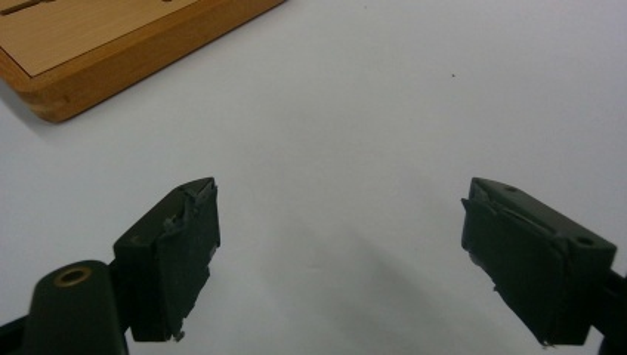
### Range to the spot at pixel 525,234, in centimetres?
7.0 centimetres

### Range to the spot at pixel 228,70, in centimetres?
18.1 centimetres

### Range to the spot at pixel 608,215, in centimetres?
15.2 centimetres

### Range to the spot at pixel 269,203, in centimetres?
14.0 centimetres

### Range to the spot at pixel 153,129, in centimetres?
15.5 centimetres

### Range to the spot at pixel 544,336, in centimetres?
6.7 centimetres

